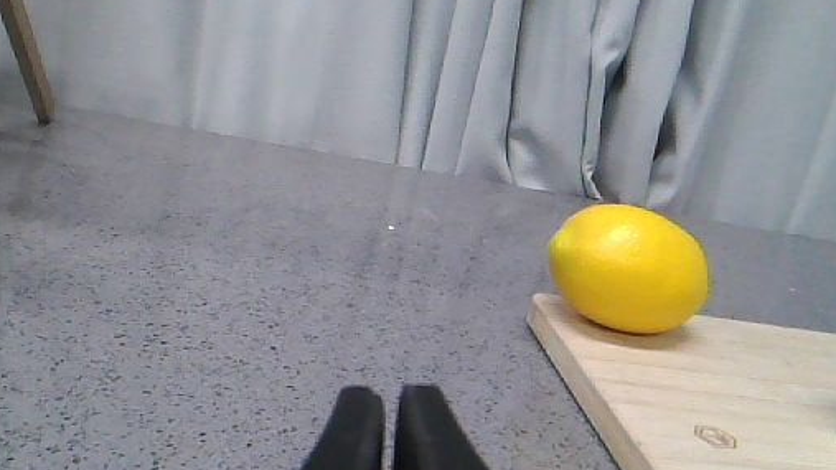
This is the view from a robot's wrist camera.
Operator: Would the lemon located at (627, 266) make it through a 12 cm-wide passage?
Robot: yes
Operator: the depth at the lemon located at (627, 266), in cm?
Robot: It's 39.3 cm away.
